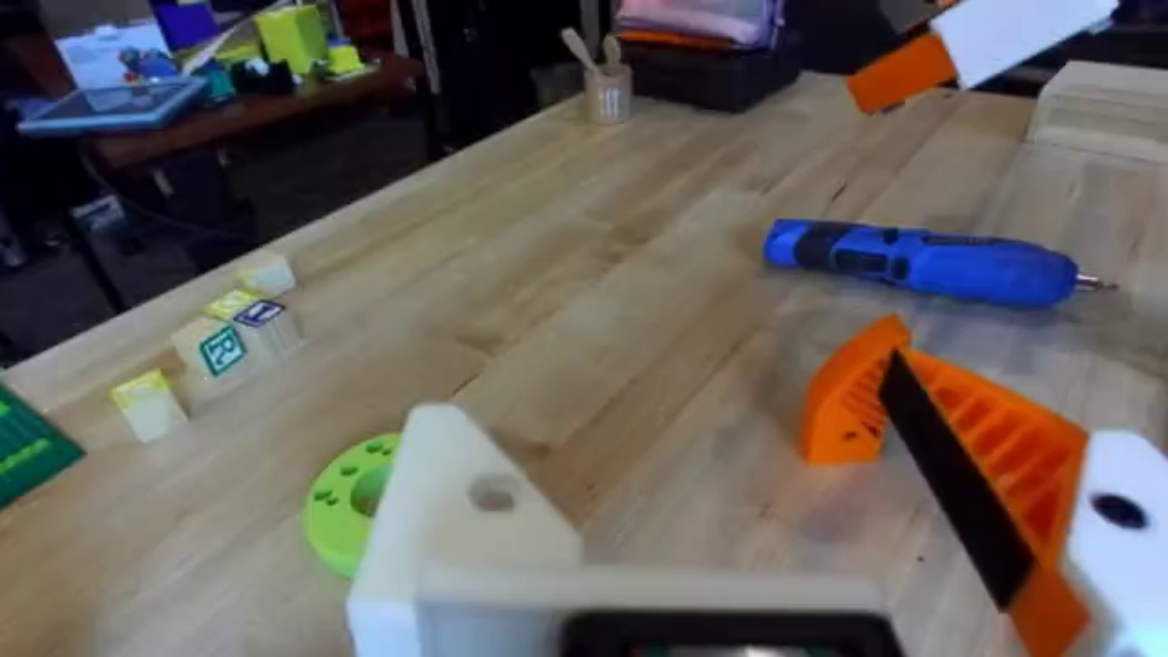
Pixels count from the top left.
what depth is the screwdriver at
1: 0.456 m
2: 0.259 m
1
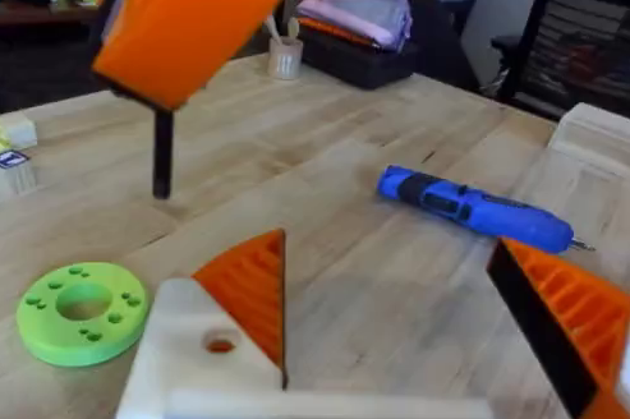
what depth is the lime-green disc at
1: 0.358 m
2: 0.683 m
1
